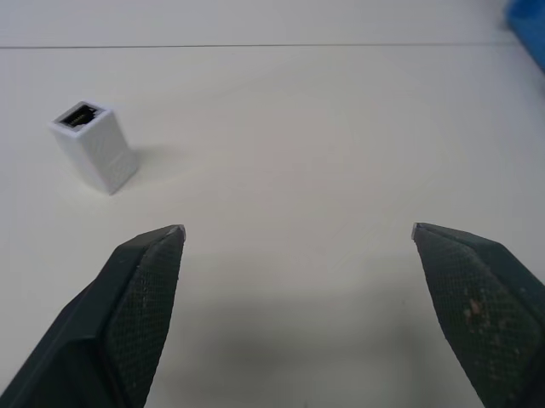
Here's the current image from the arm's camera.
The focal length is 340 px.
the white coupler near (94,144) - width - 27 millimetres.
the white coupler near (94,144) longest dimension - 41 millimetres.
